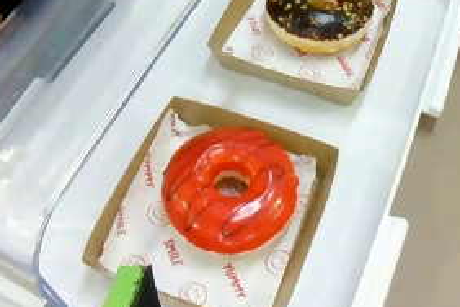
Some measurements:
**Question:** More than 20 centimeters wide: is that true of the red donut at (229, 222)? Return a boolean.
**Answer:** false

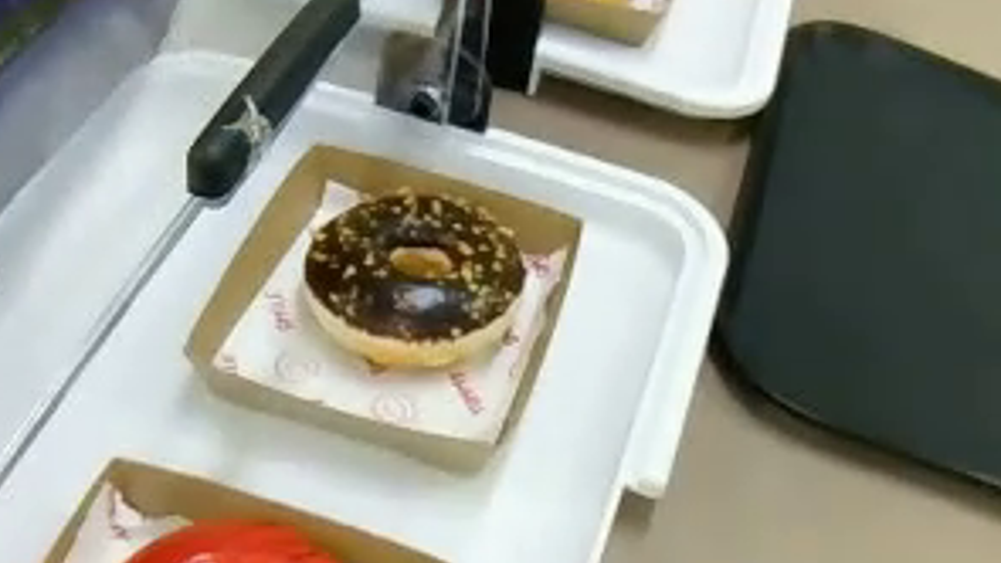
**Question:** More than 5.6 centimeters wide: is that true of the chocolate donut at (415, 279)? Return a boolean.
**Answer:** true

